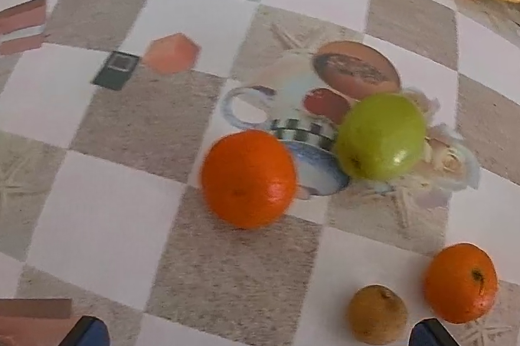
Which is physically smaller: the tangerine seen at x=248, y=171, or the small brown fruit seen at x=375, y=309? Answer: The small brown fruit
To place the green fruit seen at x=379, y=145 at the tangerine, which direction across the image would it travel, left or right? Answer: Left
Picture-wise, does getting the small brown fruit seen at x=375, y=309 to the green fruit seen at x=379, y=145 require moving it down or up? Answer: Up
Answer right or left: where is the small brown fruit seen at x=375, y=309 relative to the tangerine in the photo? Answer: Right
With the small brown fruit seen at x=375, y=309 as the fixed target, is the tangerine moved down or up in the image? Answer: Down
